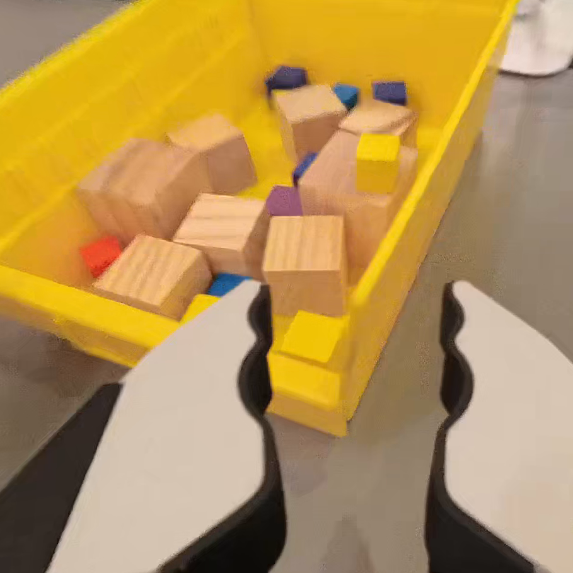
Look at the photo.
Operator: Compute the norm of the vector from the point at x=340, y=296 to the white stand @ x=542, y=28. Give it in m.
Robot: 0.376 meters.
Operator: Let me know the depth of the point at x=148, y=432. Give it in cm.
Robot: 8.4 centimeters.
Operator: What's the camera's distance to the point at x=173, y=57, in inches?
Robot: 14.1 inches.
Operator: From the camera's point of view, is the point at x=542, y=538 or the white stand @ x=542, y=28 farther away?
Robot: The white stand @ x=542, y=28.
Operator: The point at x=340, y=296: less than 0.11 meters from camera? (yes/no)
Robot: No.
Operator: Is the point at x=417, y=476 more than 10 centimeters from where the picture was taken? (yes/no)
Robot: Yes.
